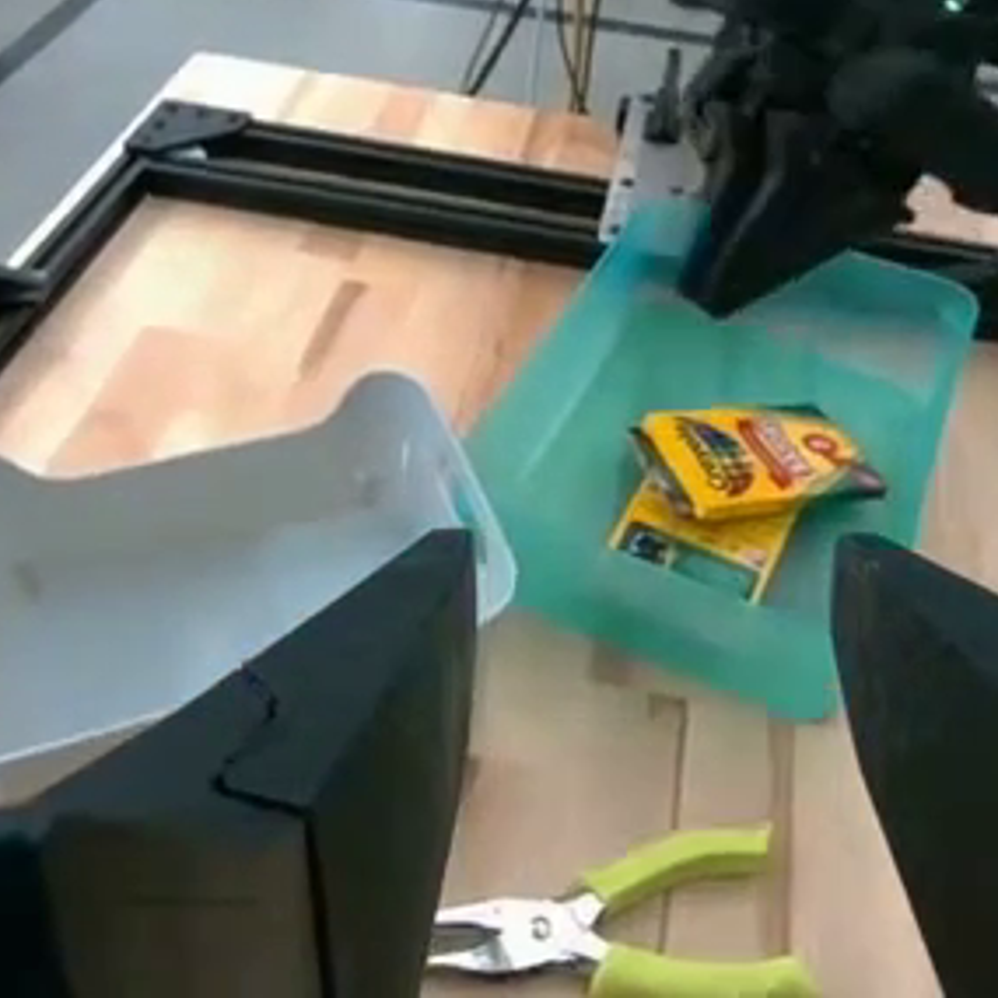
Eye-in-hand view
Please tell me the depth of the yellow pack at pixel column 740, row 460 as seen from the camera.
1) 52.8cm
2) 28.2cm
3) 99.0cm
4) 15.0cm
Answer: 1
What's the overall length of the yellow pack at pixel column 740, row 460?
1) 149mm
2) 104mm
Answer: 2
